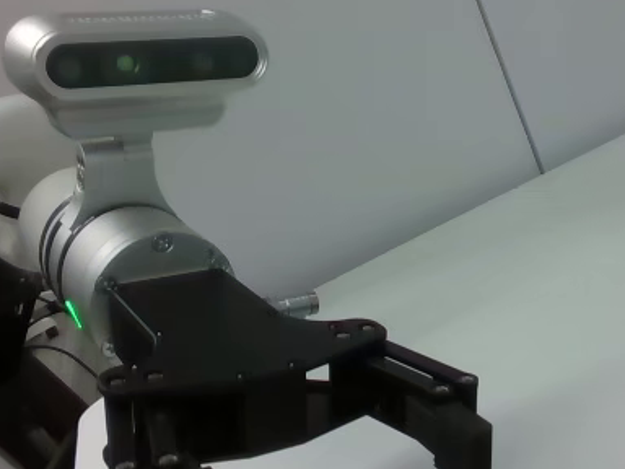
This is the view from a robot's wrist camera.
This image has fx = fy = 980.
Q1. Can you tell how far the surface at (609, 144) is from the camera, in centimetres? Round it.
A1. about 83 cm

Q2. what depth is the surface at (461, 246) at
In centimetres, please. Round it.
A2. about 77 cm

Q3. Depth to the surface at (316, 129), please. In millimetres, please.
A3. about 821 mm

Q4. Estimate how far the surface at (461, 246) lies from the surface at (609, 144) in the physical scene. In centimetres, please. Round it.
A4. about 17 cm

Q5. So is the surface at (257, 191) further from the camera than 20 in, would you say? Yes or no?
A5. yes

